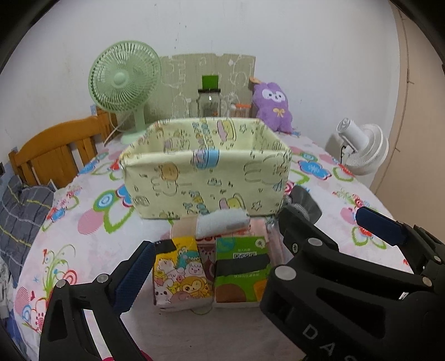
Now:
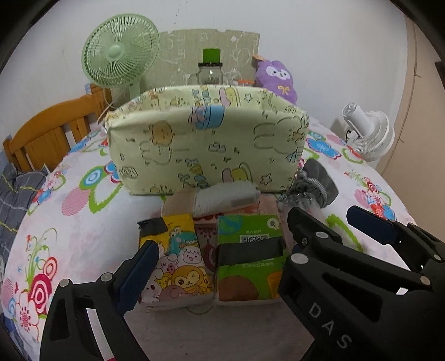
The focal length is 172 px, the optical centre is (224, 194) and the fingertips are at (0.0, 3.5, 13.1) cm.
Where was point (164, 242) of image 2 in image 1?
[174, 258]
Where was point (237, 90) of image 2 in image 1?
[233, 122]
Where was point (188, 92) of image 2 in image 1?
[189, 125]
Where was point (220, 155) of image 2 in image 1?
[217, 188]
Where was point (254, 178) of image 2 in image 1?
[246, 205]
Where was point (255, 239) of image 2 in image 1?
[245, 256]
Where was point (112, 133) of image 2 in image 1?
[127, 170]
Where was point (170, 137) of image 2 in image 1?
[176, 174]
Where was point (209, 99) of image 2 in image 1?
[208, 131]
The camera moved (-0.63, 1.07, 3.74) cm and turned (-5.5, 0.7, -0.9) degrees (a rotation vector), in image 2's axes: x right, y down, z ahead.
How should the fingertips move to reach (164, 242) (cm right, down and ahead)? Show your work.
Same point in image 1: (174, 258)
Lens distortion: small
With the camera's turn undone = (174, 258) rotated by (5.5, -0.7, 0.9) degrees = (172, 239)
Shift in x = 172 - 164 = 8 px, too small to triangulate
Depth ≈ 12.2 cm
Right of the camera ≈ -4.5 cm
Down from the camera ≈ 3.7 cm
From the fingertips = (right, down, depth) - fingertips = (-4.5, 3.7, 12.2) - (0.0, 3.5, 13.1) = (-4.5, 0.2, -0.9) cm
Would the fingertips close on that exact spot? maybe
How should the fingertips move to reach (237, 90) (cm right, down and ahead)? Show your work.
Same point in image 1: (233, 122)
Lens distortion: too large to triangulate
Depth ≈ 23.9 cm
Right of the camera ≈ 2.1 cm
Down from the camera ≈ -16.8 cm
From the fingertips = (right, down, depth) - fingertips = (2.1, -16.8, 23.9) - (0.0, 3.5, 13.1) = (2.1, -20.3, 10.8) cm
Would the fingertips close on that exact spot? no
